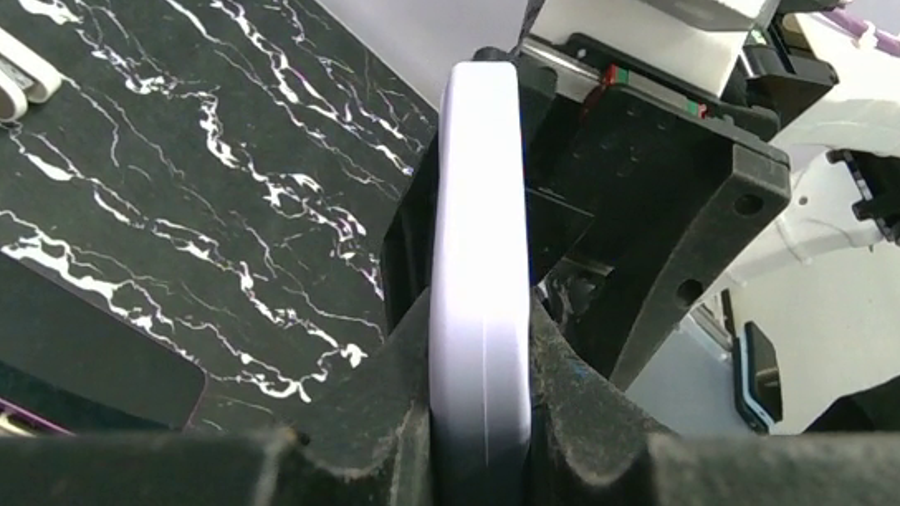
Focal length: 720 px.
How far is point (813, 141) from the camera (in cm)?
36.8
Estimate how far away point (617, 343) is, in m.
0.216
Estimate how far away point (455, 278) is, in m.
0.092
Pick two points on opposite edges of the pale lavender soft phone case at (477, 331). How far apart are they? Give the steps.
Real size ≈ 1.2 cm
Edges: (429, 331), (528, 331)
Size in the image = 528 − 429 = 99 px
